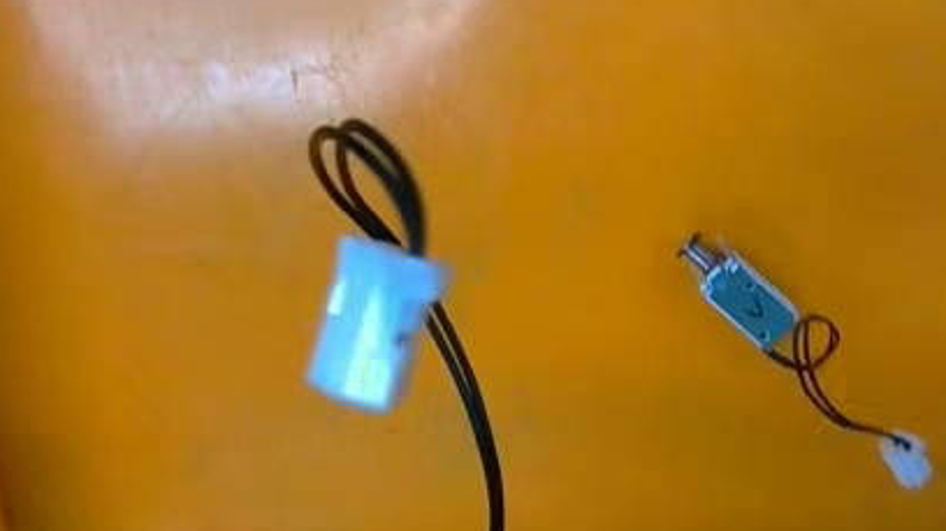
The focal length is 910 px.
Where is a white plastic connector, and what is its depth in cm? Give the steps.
Location: (374, 314)
Edges: (326, 309), (415, 341)
Apparent span = sqrt((415 - 326)^2 + (341 - 309)^2) = 95 px
Real span ≈ 2.2 cm
Distance = focal length * real span / apparent span = 910 * 2.2 / 95 = 21.1 cm
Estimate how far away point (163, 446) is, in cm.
22.7
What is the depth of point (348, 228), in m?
0.209
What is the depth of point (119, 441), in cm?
22.9
